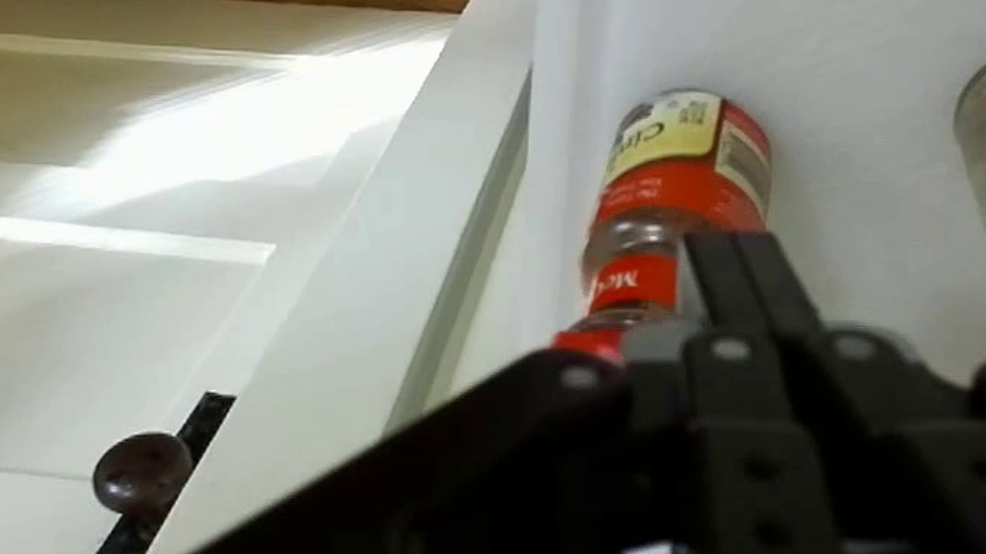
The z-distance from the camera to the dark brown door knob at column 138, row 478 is 62.2 centimeters.
